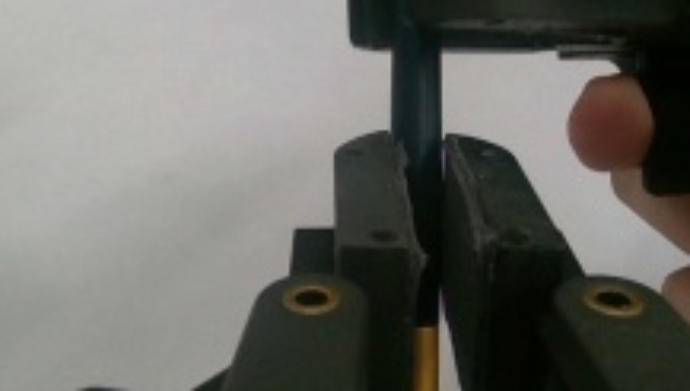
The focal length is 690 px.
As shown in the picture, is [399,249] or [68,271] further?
[68,271]

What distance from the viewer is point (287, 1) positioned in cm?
41.0

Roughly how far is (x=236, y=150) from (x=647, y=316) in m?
0.24

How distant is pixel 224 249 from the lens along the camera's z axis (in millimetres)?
247

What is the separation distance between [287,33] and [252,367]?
33.5 centimetres

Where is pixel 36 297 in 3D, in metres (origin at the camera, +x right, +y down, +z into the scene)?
(-0.095, 0.031, 0.212)

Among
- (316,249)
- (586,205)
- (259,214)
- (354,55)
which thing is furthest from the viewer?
(354,55)

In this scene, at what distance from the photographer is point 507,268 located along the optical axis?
7.7 cm

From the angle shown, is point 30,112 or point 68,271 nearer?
point 68,271

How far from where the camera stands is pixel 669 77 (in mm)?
133

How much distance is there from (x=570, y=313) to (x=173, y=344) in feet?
0.54

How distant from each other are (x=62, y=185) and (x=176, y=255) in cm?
5.2

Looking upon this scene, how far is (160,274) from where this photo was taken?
0.756 ft

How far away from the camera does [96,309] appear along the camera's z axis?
21.4 cm

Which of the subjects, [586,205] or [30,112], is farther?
[586,205]

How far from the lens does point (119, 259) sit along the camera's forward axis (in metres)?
0.23

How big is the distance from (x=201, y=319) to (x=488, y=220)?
0.16 meters

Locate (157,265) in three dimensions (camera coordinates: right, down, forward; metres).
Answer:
(-0.063, 0.024, 0.233)

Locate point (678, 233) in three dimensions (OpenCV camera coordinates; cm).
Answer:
(7.3, 0.8, 15.0)

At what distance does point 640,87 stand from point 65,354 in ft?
0.55

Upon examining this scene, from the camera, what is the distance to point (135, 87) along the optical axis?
12.13 inches

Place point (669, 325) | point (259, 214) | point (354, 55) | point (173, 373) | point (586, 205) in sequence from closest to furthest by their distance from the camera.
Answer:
point (669, 325)
point (173, 373)
point (259, 214)
point (586, 205)
point (354, 55)

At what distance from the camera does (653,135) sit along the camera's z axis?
0.444ft
